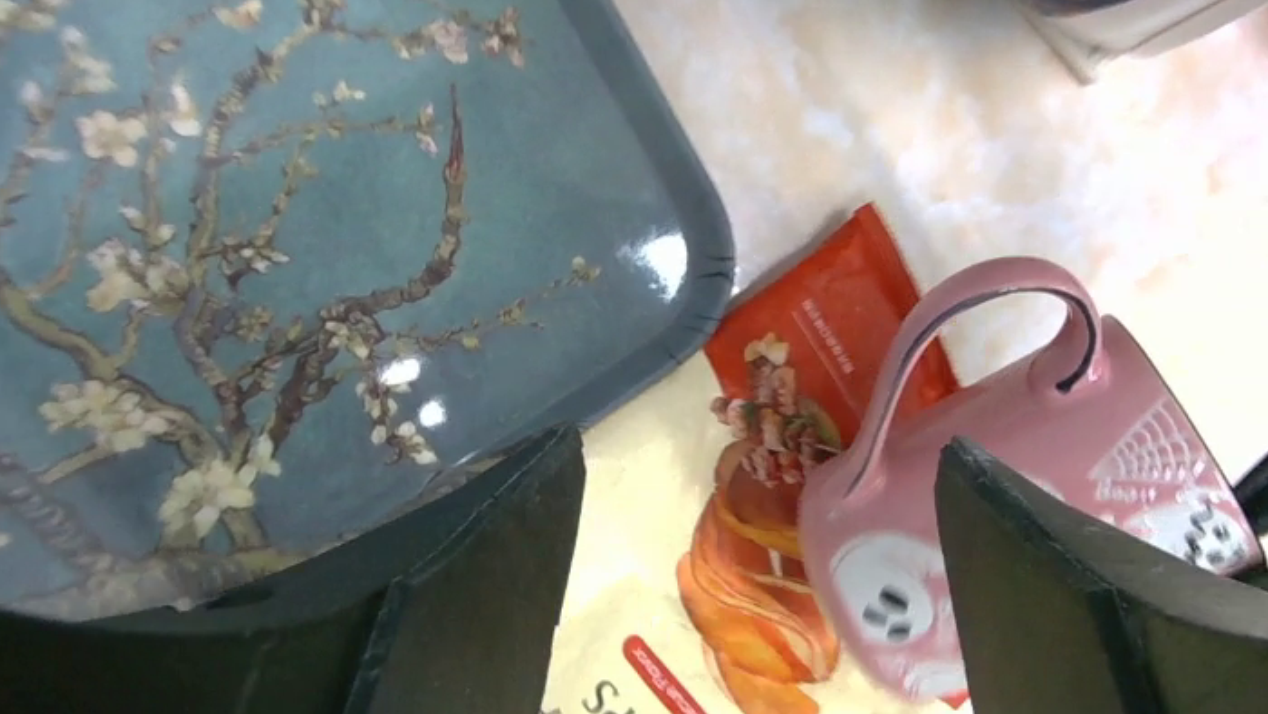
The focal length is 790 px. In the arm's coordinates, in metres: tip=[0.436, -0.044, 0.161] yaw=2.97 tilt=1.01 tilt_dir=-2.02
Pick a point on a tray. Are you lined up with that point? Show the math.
Tray: pixel (245, 283)
Going straight down, the gripper lands at: (599, 441)
Gap right in the image ≈ -0.106 m
Gap up in the image ≈ 0.047 m
Image right, in the arm's axes = (cos(yaw), sin(yaw)) = (cos(2.97), sin(2.97)) = (-0.985, 0.171)
Image up, in the arm's axes = (-sin(yaw), cos(yaw)) = (-0.171, -0.985)
Move = gap right · image right + gap up · image up = -0.106 · (-0.985, 0.171) + 0.047 · (-0.171, -0.985) = (0.096, -0.064) m
New position = tip + move = (0.436, -0.044) + (0.096, -0.064) = (0.532, -0.108) m
Length of the move = √(0.096² + (-0.064)²) = 0.115 m
Lined up (within 0.02 m)? 0.115 ≥ 0.02, so no
